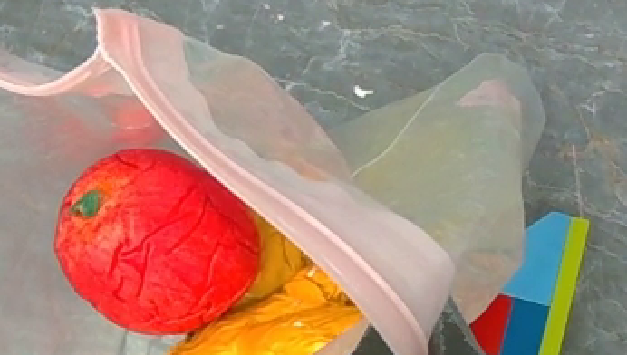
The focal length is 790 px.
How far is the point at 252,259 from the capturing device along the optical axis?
290 millimetres

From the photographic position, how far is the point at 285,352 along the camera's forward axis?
277 mm

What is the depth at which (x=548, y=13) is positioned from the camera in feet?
1.45

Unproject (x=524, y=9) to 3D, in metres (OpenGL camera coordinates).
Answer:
(0.122, 0.097, -0.443)

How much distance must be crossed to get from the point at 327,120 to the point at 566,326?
172 millimetres

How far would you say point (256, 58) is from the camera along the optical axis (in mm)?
455

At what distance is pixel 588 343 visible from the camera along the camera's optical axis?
395 mm

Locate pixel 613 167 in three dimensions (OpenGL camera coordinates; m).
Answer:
(0.166, 0.006, -0.415)

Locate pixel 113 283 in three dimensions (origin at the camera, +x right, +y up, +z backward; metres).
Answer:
(-0.065, -0.036, -0.272)

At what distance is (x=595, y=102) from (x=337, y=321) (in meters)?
0.23

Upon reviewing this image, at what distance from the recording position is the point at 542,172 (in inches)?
16.51

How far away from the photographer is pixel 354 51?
449mm

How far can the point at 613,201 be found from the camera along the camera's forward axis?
41.0cm

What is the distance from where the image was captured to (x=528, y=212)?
415 millimetres
